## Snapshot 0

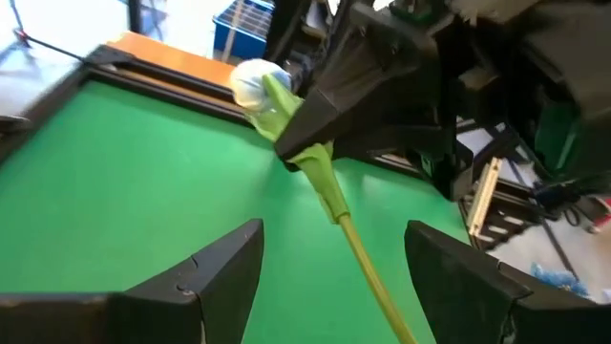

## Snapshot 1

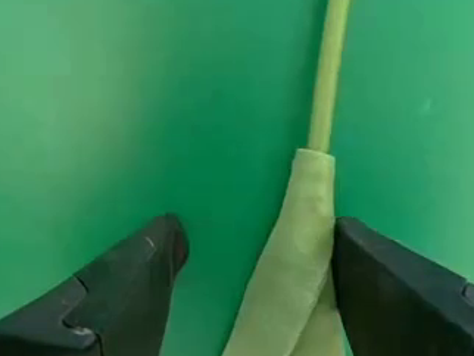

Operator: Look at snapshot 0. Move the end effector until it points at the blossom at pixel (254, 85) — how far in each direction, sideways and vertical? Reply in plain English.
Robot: Slide 40 mm to the left and 43 mm up.
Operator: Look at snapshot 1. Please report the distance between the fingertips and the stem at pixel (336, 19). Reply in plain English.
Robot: 53 mm away.
